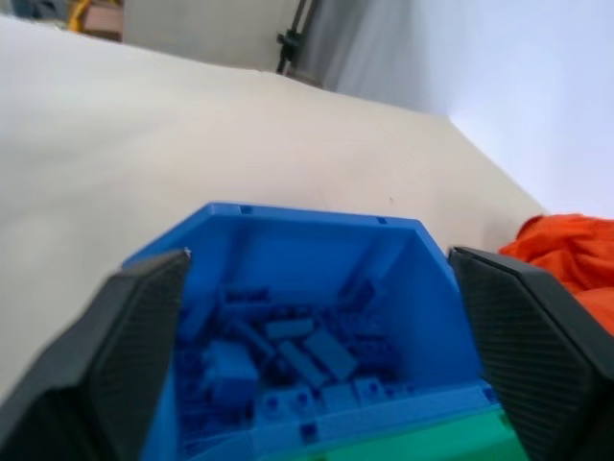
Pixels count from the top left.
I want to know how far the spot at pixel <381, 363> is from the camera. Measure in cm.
Around 25.3 cm
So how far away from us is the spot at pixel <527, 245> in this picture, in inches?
Around 16.3 in
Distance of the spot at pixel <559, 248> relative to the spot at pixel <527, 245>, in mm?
Around 32 mm
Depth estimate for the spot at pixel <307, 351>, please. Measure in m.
Around 0.242 m
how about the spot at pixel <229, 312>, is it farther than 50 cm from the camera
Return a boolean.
False
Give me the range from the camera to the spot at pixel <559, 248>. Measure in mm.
Around 389 mm
